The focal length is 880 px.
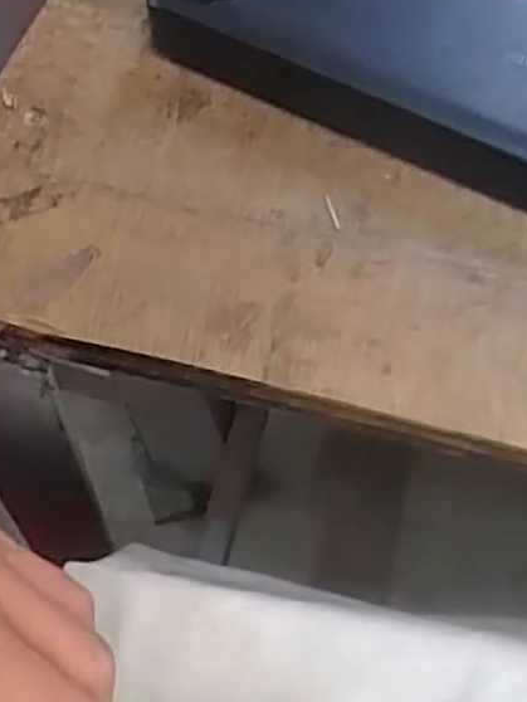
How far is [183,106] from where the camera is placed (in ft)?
0.95

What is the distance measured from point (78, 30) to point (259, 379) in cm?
15.3

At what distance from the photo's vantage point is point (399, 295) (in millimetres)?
259

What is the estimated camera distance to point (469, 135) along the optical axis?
259 mm

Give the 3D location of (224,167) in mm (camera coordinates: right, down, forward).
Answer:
(-13, -59, 279)

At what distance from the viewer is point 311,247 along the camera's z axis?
0.870 ft

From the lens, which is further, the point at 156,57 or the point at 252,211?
the point at 156,57

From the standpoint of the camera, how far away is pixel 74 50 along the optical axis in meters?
0.30

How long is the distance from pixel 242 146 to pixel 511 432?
0.12 m

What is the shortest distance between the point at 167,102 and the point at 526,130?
118 mm

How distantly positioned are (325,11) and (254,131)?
45mm

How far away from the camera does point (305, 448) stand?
2.931 feet

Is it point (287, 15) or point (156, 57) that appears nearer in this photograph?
point (287, 15)

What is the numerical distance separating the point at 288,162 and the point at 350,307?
2.24 inches

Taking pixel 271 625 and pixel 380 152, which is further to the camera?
pixel 380 152

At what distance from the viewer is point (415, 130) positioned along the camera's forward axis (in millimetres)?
268

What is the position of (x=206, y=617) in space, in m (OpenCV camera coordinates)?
(-0.015, 0.072, 0.249)

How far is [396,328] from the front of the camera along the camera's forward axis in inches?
9.93

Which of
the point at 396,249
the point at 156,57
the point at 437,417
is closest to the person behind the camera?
the point at 437,417

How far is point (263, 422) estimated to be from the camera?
2.931 feet

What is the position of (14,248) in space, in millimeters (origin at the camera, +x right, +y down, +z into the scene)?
(-75, -31, 263)

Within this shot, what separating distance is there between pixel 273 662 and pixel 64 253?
0.424 feet

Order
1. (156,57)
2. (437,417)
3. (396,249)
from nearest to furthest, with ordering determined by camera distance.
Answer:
(437,417), (396,249), (156,57)
